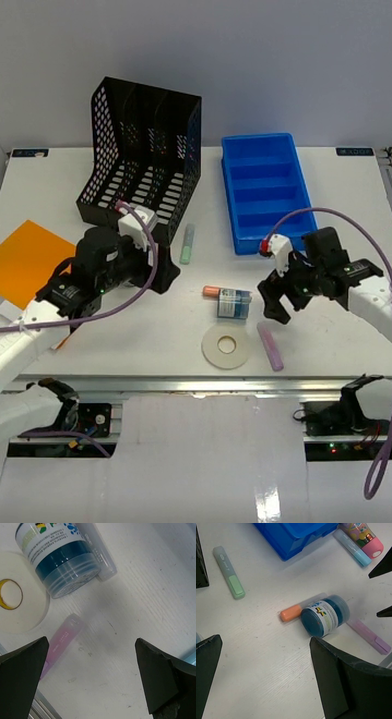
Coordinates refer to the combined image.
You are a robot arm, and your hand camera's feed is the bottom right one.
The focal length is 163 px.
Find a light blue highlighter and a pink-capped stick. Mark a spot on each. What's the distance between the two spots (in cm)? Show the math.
Light blue highlighter: at (350, 547), depth ≈ 40.5 cm
Pink-capped stick: at (365, 536), depth ≈ 38.9 cm
Difference across the image ≈ 3.3 cm
Depth difference = 40.5 − 38.9 = 1.6 cm
Distance = √(difference across the image² + depth difference²) = √(3.3² + 1.6²) = 3.7 cm
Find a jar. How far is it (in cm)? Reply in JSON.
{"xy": [323, 616], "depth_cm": 28.9}
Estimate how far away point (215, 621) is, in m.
0.312
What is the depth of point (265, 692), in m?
0.302
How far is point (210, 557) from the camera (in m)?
0.340
